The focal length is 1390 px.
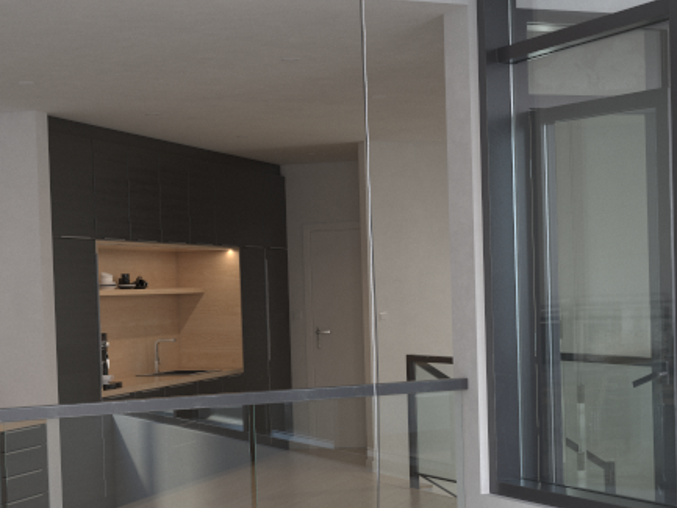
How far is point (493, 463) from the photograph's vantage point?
19.5ft

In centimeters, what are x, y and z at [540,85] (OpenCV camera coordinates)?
(84, -70, 582)

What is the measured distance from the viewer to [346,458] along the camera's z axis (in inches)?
227

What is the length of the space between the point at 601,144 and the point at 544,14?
0.67 meters

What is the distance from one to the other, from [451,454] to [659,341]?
1227 millimetres

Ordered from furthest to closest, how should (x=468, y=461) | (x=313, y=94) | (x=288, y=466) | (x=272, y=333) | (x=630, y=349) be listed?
(x=272, y=333) > (x=313, y=94) > (x=468, y=461) > (x=288, y=466) > (x=630, y=349)

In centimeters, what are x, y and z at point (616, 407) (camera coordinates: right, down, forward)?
(109, 60, 538)

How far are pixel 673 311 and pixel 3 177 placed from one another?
517cm

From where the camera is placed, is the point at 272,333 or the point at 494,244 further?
the point at 272,333

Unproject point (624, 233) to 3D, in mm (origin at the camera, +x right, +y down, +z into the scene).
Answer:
(1097, -76, 5337)

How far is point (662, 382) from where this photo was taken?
16.9ft

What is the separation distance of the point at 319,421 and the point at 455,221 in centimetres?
109

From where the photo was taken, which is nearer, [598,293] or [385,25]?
[598,293]

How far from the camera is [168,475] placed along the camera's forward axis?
5.41m

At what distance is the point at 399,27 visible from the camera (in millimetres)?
6462

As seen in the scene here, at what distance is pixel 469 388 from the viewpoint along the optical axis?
19.7ft

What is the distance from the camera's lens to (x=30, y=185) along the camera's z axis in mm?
8877

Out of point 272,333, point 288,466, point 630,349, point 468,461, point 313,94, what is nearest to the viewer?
point 630,349

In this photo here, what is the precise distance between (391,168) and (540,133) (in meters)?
5.62

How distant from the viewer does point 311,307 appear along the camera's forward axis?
13.1 meters

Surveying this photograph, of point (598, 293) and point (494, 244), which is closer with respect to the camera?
point (598, 293)

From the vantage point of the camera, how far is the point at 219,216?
11664mm

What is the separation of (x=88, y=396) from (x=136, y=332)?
2081mm
